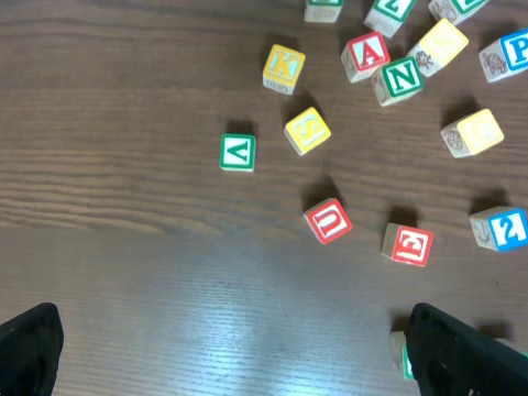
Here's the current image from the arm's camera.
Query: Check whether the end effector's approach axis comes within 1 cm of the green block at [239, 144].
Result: No
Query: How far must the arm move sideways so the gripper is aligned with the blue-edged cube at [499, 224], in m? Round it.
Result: 0.23 m right
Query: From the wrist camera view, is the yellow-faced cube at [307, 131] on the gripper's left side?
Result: No
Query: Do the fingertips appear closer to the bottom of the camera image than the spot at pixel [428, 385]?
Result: No
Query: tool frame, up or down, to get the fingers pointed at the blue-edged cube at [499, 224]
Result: Down
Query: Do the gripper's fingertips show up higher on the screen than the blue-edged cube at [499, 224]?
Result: No
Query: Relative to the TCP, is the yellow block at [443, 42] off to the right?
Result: Yes
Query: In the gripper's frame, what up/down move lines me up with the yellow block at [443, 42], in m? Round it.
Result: 0.06 m up
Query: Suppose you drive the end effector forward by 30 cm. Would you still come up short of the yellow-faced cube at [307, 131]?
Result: No
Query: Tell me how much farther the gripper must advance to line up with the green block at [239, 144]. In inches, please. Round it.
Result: 9 in
